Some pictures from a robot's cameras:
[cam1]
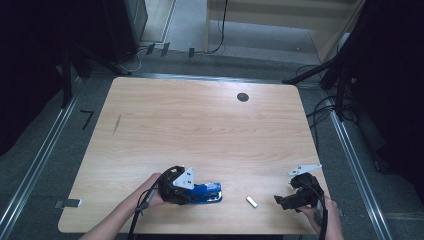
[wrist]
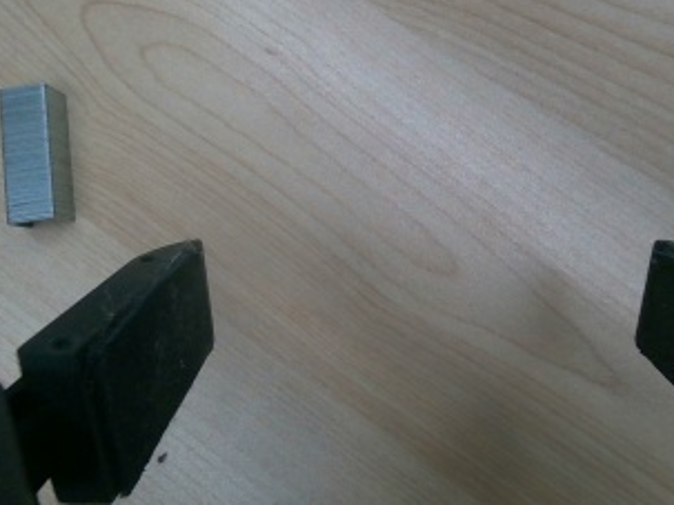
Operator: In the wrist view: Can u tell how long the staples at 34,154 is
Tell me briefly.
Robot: Roughly 3.6 centimeters at its longest.
